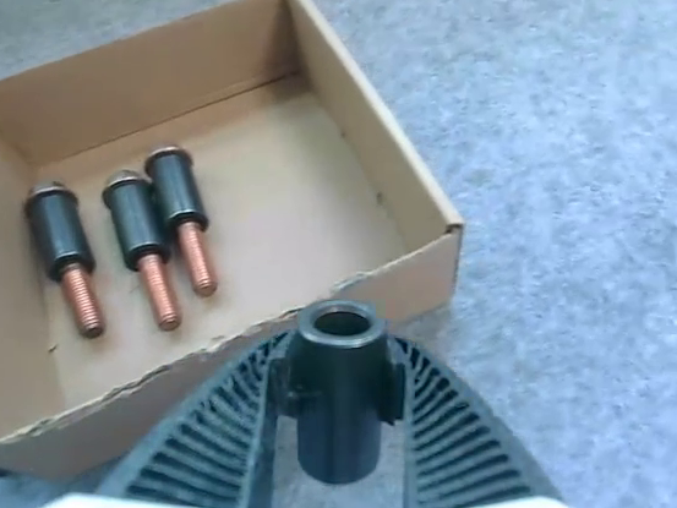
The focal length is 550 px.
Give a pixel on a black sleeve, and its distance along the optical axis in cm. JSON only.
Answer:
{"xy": [337, 424], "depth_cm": 12.0}

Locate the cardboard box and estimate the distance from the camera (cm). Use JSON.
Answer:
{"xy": [375, 165], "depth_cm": 22.4}

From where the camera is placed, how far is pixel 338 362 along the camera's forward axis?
0.113 m

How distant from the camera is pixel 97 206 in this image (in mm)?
255

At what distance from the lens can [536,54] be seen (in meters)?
0.273

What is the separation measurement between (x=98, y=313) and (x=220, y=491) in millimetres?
155

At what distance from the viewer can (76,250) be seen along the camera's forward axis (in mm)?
225

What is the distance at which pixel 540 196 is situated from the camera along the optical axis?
228 mm

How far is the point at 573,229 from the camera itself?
218 millimetres

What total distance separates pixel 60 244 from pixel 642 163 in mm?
242

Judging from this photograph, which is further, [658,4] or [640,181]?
[658,4]

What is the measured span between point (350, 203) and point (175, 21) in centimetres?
10.9

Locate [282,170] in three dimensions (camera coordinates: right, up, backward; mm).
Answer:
(-26, 38, -252)

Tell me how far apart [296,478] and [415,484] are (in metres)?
0.112

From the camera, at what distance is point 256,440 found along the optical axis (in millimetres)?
94

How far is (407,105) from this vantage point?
10.42 inches

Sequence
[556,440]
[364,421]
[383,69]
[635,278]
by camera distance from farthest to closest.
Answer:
[383,69], [635,278], [556,440], [364,421]

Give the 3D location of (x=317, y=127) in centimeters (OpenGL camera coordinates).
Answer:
(-1.0, 6.0, -26.3)
